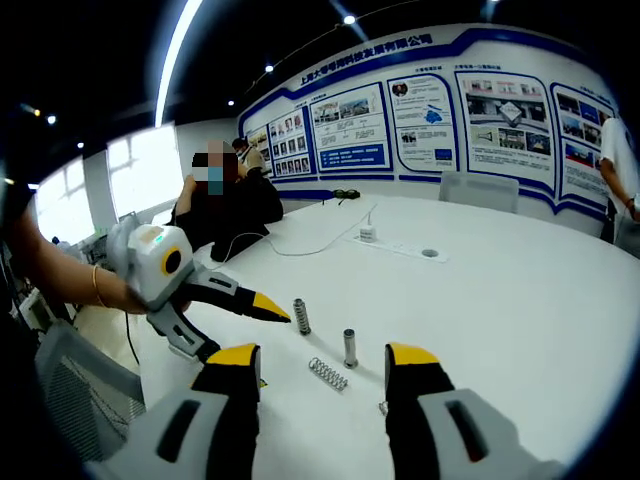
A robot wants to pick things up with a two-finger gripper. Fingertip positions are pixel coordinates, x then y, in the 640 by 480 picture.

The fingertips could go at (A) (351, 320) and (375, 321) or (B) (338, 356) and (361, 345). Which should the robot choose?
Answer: B

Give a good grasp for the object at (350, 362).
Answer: [[335, 344], [366, 356]]

